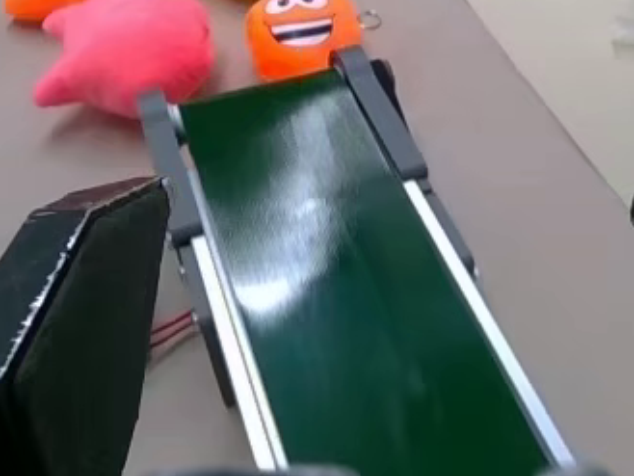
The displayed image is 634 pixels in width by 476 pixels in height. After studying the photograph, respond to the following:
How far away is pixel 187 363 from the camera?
0.348 metres

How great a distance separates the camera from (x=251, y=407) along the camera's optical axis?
268 mm

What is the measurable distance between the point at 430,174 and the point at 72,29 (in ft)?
0.701

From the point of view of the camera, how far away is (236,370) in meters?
0.277

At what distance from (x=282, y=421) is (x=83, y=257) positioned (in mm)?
202

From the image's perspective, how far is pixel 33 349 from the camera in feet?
0.205

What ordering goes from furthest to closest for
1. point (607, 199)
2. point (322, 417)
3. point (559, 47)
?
point (559, 47) → point (607, 199) → point (322, 417)

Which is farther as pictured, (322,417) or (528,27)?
(528,27)

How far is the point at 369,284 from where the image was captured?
298 mm

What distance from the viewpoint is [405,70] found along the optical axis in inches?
17.92

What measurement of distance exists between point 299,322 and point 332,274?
0.025 meters

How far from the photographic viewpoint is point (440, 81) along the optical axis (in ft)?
1.469

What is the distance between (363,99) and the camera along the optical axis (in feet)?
1.167

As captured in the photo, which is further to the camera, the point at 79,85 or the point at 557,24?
the point at 557,24

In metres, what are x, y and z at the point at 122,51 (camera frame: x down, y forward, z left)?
(-0.101, 0.405, 0.105)

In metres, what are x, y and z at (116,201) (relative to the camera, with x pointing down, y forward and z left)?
(-0.004, 0.084, 0.022)

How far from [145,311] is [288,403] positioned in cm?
18.1

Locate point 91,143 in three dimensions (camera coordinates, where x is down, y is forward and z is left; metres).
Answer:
(-0.053, 0.426, 0.126)

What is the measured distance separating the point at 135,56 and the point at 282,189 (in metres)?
0.136

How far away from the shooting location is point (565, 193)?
1.280 feet

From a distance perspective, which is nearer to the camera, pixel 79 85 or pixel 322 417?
pixel 322 417

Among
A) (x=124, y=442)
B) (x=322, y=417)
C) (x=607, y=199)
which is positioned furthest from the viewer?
(x=607, y=199)
